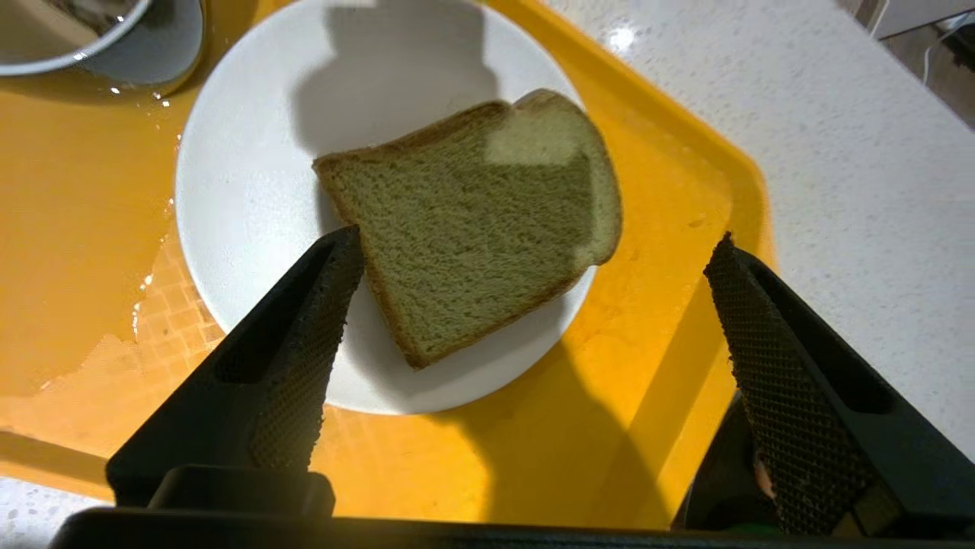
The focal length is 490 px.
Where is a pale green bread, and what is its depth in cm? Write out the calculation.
Pixel: (472, 228)
Edge pixels: (442, 119), (532, 311)
Apparent size = sqrt((532 - 442)^2 + (311 - 119)^2) = 212 px
Physical size ≈ 9.2 cm
Depth = focal length * physical size / apparent size = 490 * 9.2 / 212 = 21.3 cm
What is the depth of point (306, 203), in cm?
21.3
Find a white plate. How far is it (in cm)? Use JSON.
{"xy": [243, 191], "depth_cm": 20.3}
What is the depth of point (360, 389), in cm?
22.3
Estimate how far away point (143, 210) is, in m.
0.203
